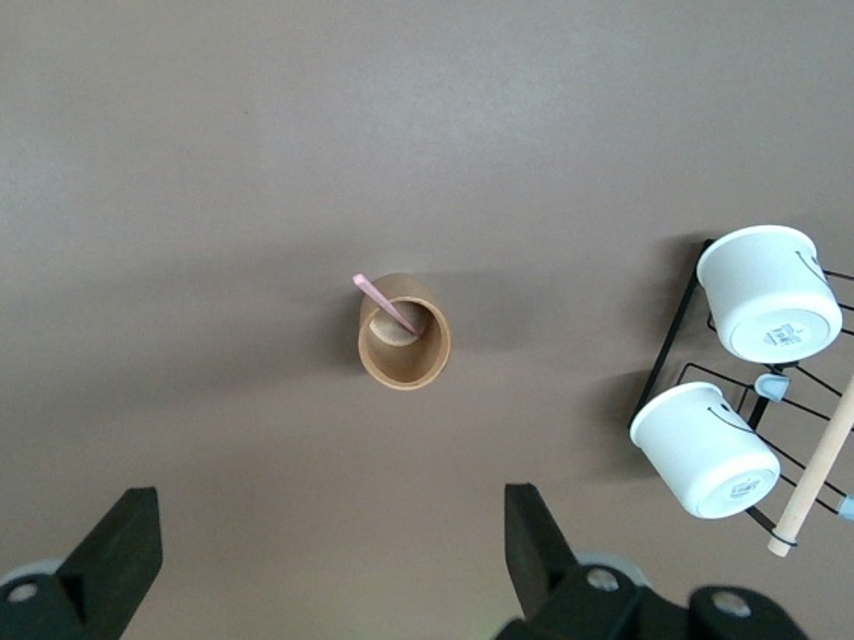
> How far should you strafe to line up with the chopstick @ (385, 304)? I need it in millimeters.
About 25 mm to the right, I think.
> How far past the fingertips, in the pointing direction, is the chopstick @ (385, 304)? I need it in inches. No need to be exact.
13 in from the fingertips.
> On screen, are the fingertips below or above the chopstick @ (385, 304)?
In the photo, the fingertips are below the chopstick @ (385, 304).
